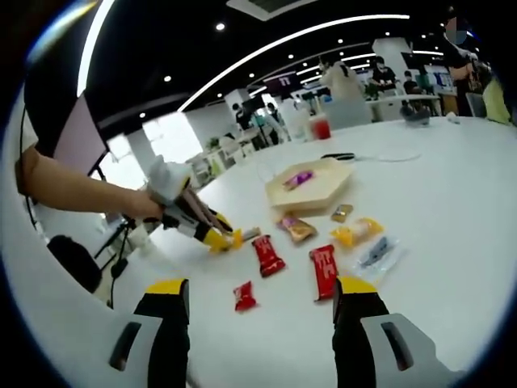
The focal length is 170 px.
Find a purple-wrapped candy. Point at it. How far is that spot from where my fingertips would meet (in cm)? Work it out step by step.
Where the fingertips would meet: pixel (276, 270), depth ~ 12.8 cm
Purple-wrapped candy: pixel (302, 177), depth ~ 42.1 cm
Ahead = object depth - fingertip depth = 42.1 - 12.8 = 29.3 cm
Right of the fingertips ~ 9.1 cm
Down from the fingertips ~ -11.4 cm
Straight-line distance = sqrt(ahead**2 + right**2 + down**2) = sqrt(29.3**2 + 9.1**2 + (-11.4)**2) = 32.7 cm
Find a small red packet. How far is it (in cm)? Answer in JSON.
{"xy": [321, 256], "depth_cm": 20.2}
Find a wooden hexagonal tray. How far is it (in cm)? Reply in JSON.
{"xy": [318, 191], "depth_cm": 35.5}
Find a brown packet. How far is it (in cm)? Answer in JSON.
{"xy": [300, 230], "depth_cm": 26.2}
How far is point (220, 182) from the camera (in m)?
0.836
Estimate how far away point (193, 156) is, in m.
4.470
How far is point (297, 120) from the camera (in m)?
0.808
